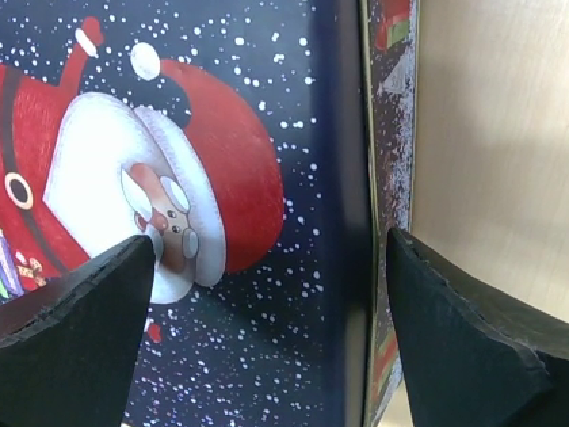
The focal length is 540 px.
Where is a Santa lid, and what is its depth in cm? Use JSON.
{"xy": [222, 160], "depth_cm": 12.4}
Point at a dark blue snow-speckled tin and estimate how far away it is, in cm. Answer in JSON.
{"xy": [183, 77], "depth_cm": 12.1}
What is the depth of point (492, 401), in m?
0.07
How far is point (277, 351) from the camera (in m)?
0.14
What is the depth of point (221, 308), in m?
0.14
